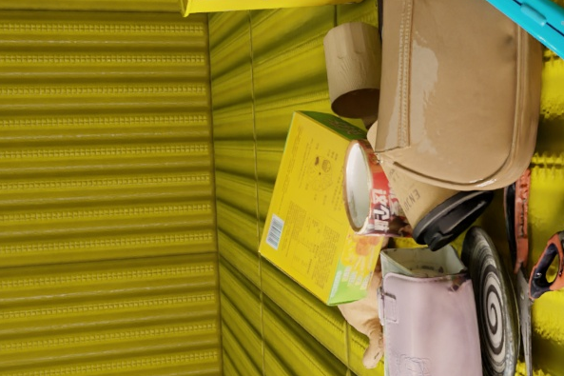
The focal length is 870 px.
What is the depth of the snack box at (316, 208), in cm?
112.6
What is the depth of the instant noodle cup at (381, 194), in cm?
98.4
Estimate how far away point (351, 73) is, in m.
1.142
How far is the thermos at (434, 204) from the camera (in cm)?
88.2
